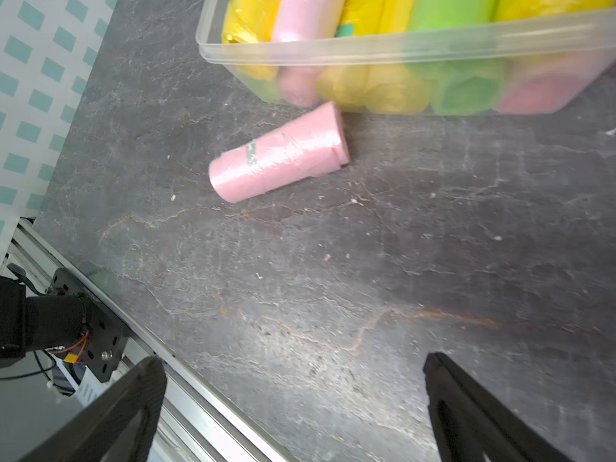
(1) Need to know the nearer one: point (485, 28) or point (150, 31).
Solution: point (485, 28)
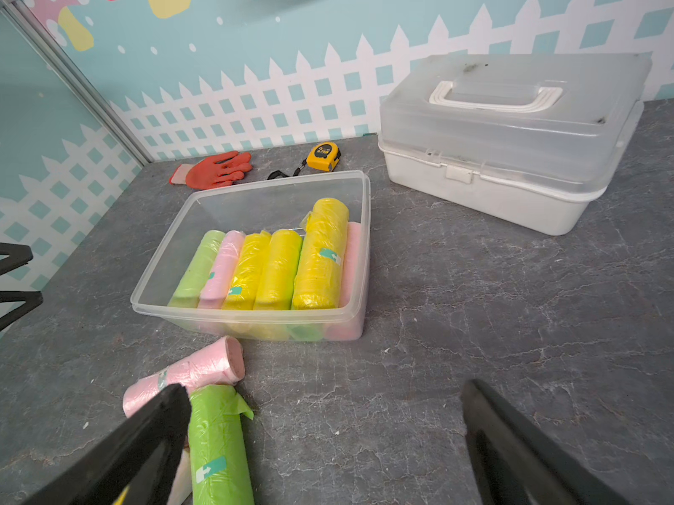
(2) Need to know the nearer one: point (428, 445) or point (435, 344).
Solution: point (428, 445)
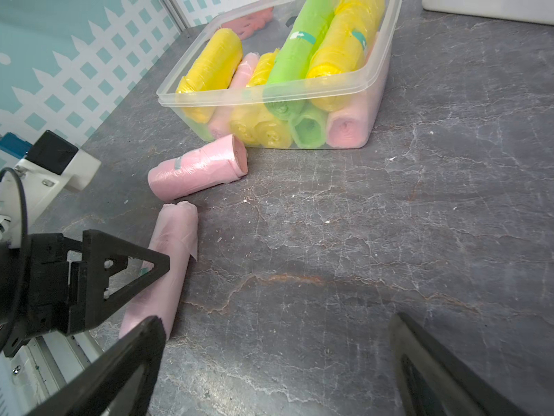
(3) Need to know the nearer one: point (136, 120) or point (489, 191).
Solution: point (489, 191)
